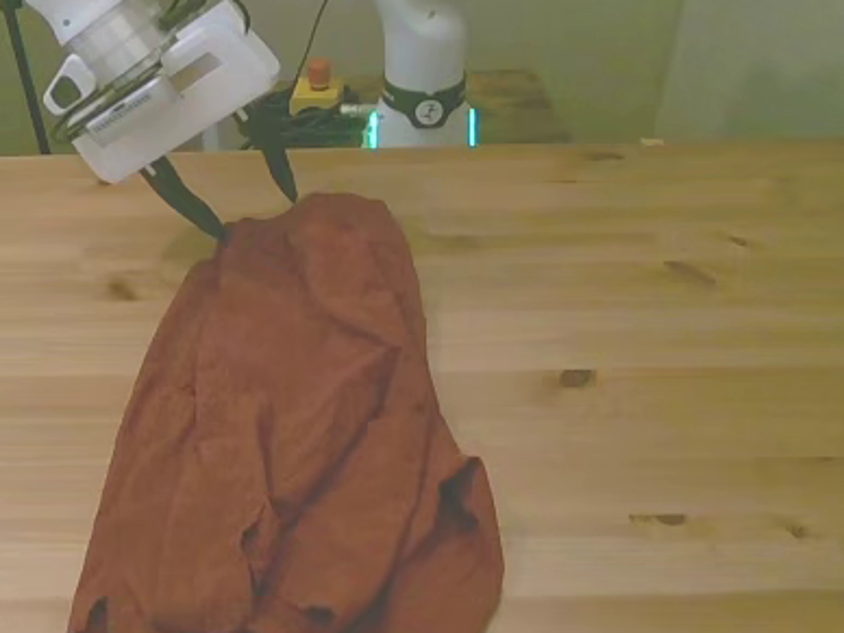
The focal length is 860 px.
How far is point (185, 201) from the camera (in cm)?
78.7
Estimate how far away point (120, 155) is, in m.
0.767
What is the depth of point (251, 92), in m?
0.708
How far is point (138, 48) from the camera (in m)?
0.692
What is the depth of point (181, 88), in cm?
71.9
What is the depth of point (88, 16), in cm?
67.8
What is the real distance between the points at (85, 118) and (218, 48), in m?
0.143
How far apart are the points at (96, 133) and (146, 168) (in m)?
0.054
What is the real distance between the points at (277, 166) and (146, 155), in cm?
11.7
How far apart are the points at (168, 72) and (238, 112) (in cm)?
6.6
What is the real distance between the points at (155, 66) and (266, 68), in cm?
9.3
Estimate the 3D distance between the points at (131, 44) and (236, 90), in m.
0.091
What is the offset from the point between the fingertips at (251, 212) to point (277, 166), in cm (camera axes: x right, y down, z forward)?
2.5, -4.0, -3.9
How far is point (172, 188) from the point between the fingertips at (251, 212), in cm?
7.5
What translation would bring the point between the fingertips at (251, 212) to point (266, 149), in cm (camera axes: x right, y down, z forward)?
1.6, -5.4, -5.0
